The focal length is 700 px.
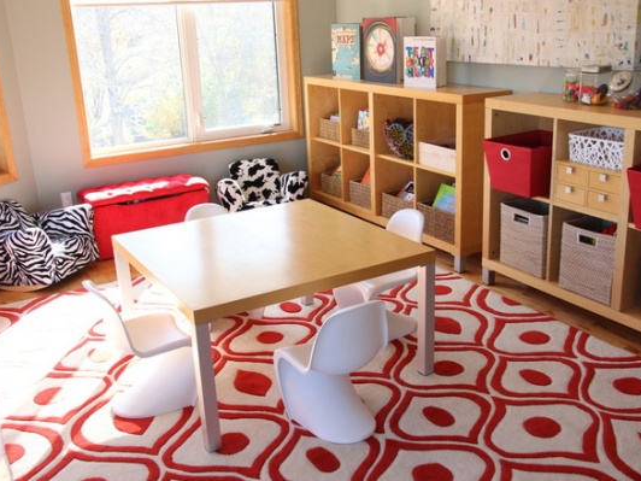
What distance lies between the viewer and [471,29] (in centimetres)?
415

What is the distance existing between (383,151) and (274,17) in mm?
1560

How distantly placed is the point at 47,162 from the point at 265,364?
98.6 inches

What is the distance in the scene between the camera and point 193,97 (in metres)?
5.21

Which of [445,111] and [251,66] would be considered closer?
[445,111]

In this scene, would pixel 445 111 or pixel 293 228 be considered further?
pixel 445 111

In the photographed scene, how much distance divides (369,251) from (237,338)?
0.96 metres

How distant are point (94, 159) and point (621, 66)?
11.2ft

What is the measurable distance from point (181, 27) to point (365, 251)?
299 cm

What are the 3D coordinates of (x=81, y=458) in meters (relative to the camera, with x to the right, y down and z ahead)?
(-0.87, 0.79, 2.56)

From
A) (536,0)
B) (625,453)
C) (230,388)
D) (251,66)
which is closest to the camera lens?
(625,453)

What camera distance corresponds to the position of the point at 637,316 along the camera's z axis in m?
3.09

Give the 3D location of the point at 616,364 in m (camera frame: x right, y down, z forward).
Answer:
(1.27, 0.53, 2.99)

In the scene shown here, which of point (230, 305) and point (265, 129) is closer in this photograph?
point (230, 305)

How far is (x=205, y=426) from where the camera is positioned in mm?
2500

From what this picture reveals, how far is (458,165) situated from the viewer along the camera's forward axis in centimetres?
390

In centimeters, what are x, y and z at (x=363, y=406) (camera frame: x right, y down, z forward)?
(16, 64, 269)

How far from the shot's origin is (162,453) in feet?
8.36

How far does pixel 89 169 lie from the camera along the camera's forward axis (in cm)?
490

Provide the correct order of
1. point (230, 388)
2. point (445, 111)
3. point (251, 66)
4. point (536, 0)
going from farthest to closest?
point (251, 66)
point (445, 111)
point (536, 0)
point (230, 388)

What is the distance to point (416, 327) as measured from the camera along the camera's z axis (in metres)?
3.39

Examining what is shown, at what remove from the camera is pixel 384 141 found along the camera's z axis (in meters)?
4.68

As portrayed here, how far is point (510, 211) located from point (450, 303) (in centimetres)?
58
